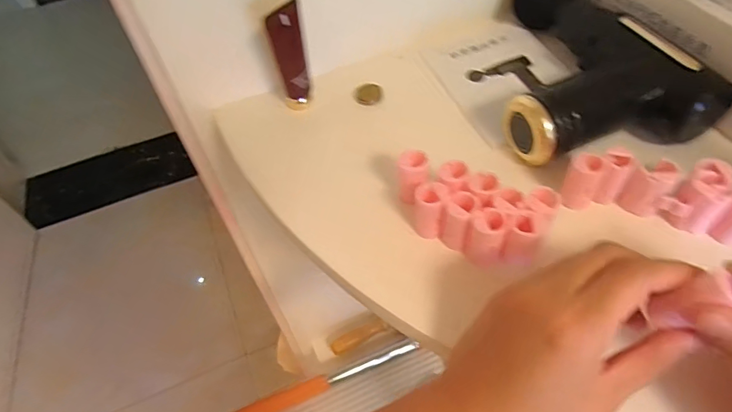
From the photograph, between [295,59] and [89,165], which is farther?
[89,165]

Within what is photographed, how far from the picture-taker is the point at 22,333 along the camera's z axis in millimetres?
1471

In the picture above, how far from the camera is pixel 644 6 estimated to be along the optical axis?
0.35m

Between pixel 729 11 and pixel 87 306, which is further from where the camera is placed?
pixel 87 306

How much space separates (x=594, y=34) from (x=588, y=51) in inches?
0.48

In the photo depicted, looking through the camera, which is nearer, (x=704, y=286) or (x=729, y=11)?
(x=704, y=286)

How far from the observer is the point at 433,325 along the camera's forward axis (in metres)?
0.26

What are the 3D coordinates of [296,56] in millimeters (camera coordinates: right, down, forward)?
(-50, -108, 342)

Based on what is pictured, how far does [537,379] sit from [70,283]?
1786 millimetres

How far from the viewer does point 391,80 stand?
0.39m

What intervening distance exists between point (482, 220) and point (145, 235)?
5.667 ft

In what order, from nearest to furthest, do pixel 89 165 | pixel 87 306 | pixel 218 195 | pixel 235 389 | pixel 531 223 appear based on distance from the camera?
pixel 531 223
pixel 218 195
pixel 235 389
pixel 87 306
pixel 89 165

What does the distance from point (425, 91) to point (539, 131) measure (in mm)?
114

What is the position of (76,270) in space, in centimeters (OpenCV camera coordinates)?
(-100.3, 22.3, 163.5)

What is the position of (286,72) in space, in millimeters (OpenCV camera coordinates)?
(-57, -96, 339)

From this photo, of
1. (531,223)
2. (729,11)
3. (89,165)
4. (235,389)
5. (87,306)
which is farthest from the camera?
(89,165)

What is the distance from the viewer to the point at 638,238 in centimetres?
27.7

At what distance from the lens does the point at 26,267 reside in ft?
5.19

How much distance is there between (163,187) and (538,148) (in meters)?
1.83

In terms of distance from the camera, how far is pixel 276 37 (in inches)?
12.52

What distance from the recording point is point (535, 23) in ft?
1.32

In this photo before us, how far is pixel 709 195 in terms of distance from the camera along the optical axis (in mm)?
260

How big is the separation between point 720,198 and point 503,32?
8.89 inches
